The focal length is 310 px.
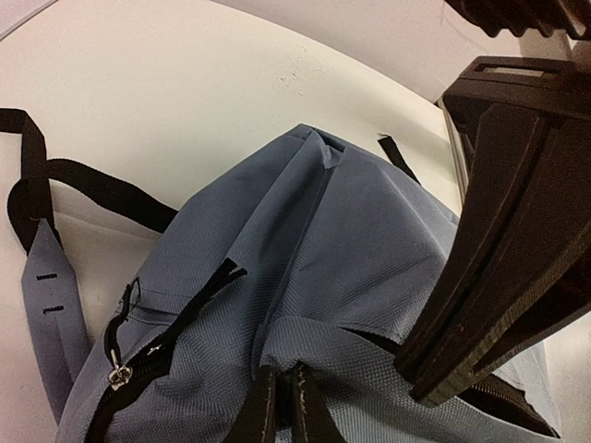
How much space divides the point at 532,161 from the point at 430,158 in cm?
41.0

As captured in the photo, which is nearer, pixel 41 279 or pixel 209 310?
pixel 209 310

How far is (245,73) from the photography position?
374 mm

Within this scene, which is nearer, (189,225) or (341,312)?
(341,312)

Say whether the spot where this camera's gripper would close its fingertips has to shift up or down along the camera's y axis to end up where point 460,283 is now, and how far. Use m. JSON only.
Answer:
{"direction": "up", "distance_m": 0.035}

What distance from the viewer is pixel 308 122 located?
14.51 inches

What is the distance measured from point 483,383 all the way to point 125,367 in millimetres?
134

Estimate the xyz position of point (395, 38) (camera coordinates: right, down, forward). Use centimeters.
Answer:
(19.1, -31.4, 47.4)

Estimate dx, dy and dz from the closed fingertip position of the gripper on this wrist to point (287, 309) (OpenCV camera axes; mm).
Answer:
(0, -14, 28)

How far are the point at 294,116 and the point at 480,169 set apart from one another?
1.022 feet

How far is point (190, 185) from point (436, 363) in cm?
24.8

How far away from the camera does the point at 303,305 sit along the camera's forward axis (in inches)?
4.84

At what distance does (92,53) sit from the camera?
30.5cm

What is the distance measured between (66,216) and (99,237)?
0.122ft

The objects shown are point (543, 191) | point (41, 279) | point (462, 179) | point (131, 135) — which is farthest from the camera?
point (462, 179)

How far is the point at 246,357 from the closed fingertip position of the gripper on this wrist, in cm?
2.3

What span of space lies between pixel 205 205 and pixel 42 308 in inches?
6.13

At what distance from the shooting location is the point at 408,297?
0.114 m

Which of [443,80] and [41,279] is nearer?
[41,279]

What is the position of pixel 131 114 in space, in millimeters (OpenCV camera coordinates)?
(-160, -104, 285)

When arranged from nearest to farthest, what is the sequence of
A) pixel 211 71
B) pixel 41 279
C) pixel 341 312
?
1. pixel 341 312
2. pixel 41 279
3. pixel 211 71

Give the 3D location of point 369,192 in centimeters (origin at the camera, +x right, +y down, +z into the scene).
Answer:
(4.4, -1.3, 16.6)

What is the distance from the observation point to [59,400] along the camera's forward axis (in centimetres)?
15.6

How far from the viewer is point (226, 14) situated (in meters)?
0.438

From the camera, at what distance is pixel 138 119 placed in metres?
0.285

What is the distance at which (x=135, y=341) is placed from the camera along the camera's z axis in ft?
0.378

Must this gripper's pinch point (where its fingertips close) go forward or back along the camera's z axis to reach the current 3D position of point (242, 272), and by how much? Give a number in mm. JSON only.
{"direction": "forward", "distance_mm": 36}
